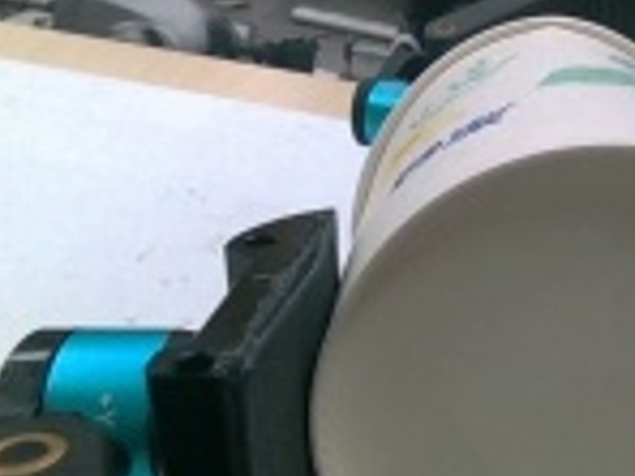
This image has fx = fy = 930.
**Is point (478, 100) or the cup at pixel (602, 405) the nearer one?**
The cup at pixel (602, 405)

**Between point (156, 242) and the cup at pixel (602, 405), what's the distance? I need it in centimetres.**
About 33.1 centimetres

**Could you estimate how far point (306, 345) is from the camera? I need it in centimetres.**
About 9.3 centimetres

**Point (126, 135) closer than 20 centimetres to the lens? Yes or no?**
No

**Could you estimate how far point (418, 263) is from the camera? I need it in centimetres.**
About 8.4 centimetres

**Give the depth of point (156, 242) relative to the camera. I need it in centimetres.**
About 40.2 centimetres

